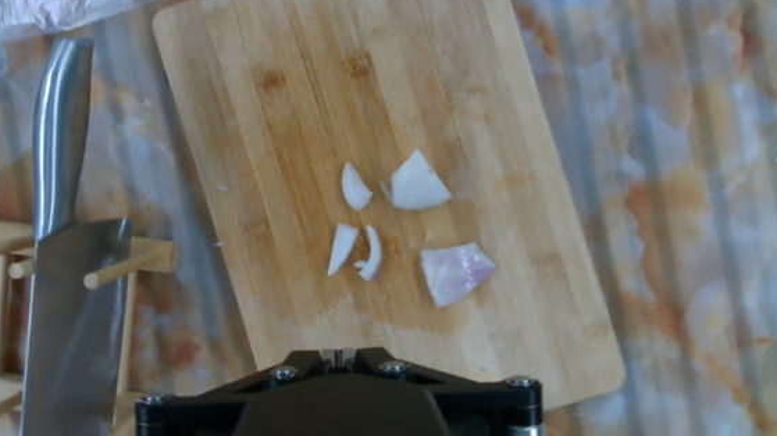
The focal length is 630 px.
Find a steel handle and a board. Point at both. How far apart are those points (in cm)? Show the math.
Steel handle: pixel (63, 97), depth ≈ 36.5 cm
Board: pixel (346, 61), depth ≈ 42.7 cm
Difference in the image plane ≈ 16.8 cm
Depth difference = 42.7 − 36.5 = 6.2 cm
Total distance = √(difference in the image plane² + depth difference²) = √(16.8² + 6.2²) = 17.9 cm
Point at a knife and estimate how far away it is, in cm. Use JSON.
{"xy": [75, 329], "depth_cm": 40.4}
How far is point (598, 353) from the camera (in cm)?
42.1
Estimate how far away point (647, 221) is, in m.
0.430
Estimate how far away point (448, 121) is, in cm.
42.2
